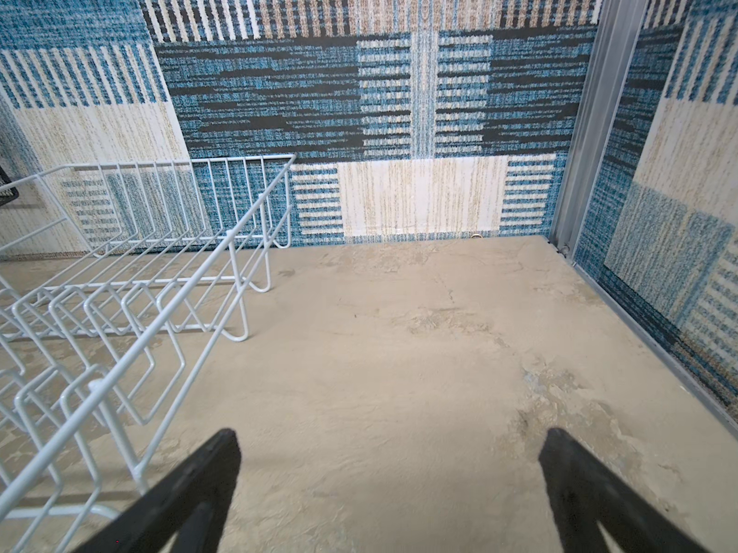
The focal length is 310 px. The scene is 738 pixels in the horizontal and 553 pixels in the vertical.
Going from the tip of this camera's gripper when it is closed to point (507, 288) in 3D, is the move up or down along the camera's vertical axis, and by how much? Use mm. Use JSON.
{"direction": "up", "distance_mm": 37}

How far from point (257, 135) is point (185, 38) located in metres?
0.12

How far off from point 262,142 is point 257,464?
0.39 meters

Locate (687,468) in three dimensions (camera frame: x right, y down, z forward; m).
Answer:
(0.216, 0.121, 0.195)

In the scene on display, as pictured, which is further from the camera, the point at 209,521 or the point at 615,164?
the point at 615,164

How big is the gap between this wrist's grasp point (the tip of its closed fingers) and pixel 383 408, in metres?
0.17

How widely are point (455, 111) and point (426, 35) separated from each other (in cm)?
9.4

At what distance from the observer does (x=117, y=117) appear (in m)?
0.45

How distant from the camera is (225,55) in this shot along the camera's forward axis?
1.349 ft

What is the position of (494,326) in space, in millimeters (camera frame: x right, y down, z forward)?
(134, 49, 321)

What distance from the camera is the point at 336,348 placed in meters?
0.31

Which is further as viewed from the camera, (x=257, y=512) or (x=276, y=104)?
(x=276, y=104)

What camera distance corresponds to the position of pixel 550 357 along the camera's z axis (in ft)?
0.92

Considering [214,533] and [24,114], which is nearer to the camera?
[214,533]

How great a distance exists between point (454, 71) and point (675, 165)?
0.27m

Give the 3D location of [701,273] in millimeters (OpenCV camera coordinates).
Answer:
(310, -2, 266)

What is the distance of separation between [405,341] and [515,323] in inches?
4.71

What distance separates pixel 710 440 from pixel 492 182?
1.202ft

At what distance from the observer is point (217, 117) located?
17.64 inches

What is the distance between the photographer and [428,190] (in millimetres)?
484

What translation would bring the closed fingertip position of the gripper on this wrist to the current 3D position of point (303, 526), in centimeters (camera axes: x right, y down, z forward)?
(-4.7, 9.2, 9.8)

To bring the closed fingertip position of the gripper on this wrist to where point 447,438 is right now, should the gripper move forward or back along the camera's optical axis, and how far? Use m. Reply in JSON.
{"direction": "forward", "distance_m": 0.134}

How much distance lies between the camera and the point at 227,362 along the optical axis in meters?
0.30

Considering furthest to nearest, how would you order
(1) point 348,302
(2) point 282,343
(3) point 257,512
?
(1) point 348,302 > (2) point 282,343 > (3) point 257,512

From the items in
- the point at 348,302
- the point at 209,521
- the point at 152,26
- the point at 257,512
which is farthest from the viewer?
the point at 152,26

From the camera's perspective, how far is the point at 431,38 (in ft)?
1.28

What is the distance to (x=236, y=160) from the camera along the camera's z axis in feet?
1.55
